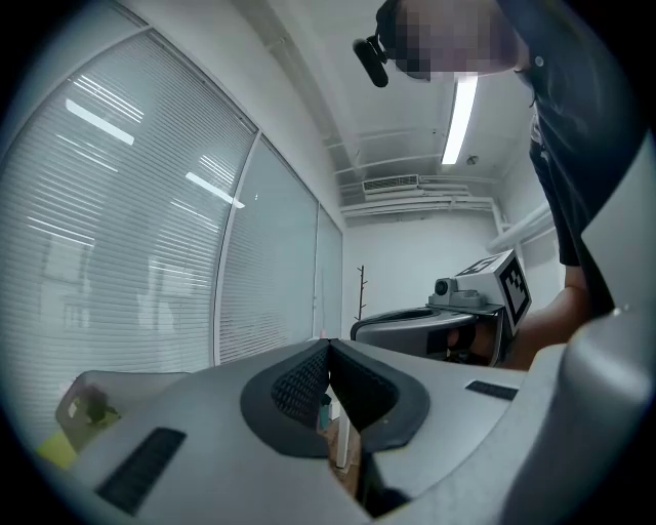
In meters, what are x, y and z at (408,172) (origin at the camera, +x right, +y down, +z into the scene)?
(1.487, -1.690, 2.438)

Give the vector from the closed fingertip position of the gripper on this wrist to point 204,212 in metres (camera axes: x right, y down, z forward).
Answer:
(-0.622, -0.309, 0.523)

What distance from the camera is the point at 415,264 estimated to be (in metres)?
2.508

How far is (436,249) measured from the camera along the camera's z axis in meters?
2.445

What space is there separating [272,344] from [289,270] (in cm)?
60.9

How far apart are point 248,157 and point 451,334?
1.254 metres

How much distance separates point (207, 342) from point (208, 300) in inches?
8.45

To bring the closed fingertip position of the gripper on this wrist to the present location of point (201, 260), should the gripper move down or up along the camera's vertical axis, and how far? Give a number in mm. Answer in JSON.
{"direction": "up", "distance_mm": 68}

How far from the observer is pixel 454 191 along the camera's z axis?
6.936 feet

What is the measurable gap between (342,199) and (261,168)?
2.204 metres

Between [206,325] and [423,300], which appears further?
[423,300]

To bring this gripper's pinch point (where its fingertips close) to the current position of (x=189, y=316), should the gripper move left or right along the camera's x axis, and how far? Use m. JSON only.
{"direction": "left", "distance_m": 0.635}

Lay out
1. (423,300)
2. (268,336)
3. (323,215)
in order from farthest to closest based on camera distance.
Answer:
1. (423,300)
2. (323,215)
3. (268,336)

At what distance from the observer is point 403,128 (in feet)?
5.569

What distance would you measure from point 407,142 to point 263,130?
84.56 inches

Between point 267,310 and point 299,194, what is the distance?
1.156 metres

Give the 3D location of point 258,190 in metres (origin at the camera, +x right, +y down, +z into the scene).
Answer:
(-0.488, -0.522, 0.983)

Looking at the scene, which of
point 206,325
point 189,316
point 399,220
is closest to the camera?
point 189,316

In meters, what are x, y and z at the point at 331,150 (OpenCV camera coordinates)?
(0.062, -1.918, 2.268)

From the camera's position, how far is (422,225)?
262.0cm

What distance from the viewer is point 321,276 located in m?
1.907

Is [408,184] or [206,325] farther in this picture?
[408,184]

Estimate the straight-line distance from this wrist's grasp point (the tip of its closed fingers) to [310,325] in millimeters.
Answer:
1601

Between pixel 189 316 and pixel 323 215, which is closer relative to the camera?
pixel 189 316

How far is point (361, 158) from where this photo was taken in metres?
2.307

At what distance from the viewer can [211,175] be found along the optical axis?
0.648 meters

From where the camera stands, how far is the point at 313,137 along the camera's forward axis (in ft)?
5.892
